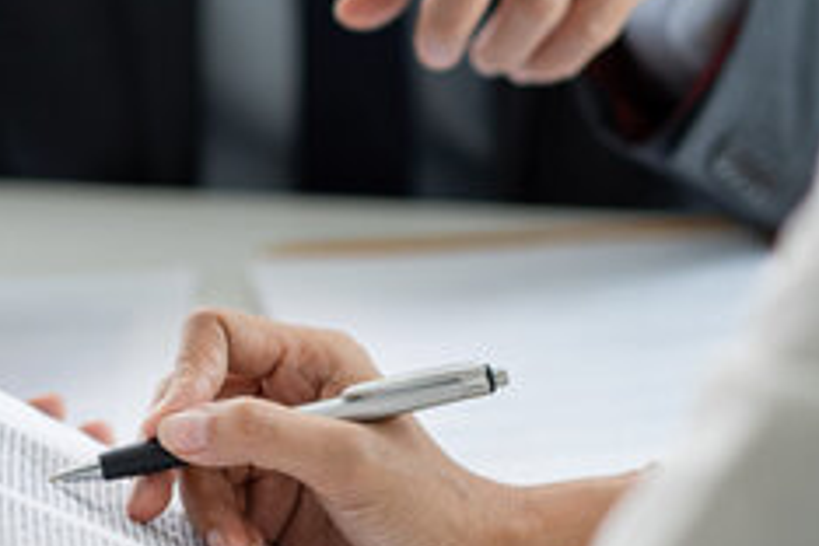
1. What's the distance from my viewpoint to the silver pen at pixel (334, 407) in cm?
89.7
